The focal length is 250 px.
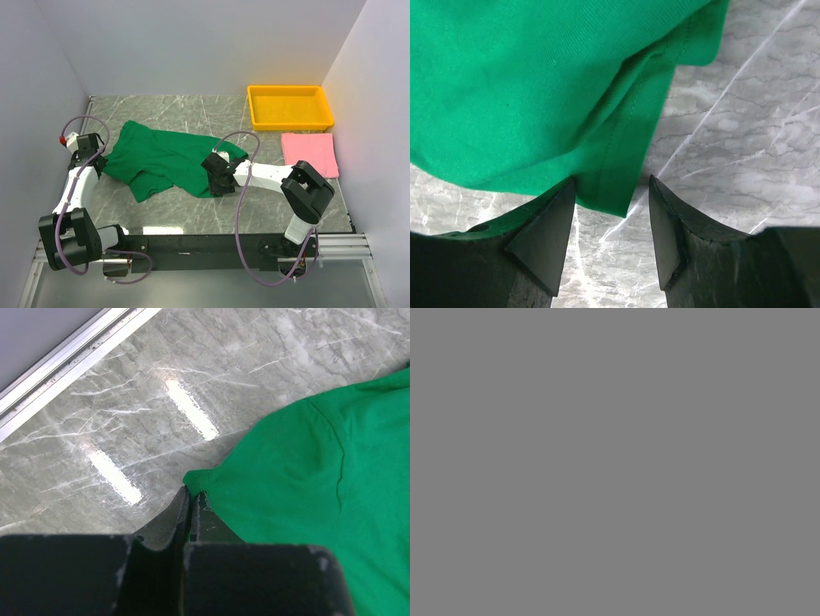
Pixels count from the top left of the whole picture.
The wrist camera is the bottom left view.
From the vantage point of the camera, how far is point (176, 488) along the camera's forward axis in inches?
9.33

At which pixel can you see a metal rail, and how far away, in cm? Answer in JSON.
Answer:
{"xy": [70, 353], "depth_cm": 21.9}

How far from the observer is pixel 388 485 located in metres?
0.249

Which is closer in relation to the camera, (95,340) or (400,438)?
(95,340)

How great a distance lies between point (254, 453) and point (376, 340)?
6.58 inches

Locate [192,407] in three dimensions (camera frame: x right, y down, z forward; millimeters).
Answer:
(-11, -52, 231)

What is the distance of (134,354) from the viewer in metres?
0.222

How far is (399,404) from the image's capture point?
0.775 feet

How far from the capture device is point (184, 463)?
0.773 ft

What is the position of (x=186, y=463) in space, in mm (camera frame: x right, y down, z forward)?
(-17, -1, 236)

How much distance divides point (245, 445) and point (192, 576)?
206 millimetres

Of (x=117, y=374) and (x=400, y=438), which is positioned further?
(x=400, y=438)

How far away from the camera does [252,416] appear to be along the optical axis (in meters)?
0.238

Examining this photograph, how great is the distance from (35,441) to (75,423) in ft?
0.125

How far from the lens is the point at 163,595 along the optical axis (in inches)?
2.39

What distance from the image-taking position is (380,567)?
24.9 centimetres

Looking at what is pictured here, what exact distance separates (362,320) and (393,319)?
0.033 metres
